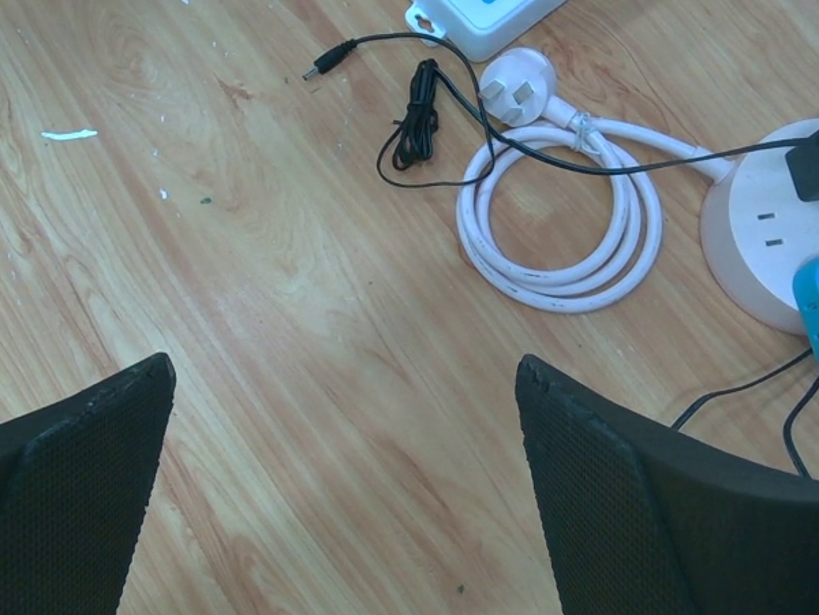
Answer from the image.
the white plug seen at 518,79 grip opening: 3.5 cm
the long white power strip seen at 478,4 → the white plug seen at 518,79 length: 4.7 cm
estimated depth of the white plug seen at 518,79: 29.2 cm
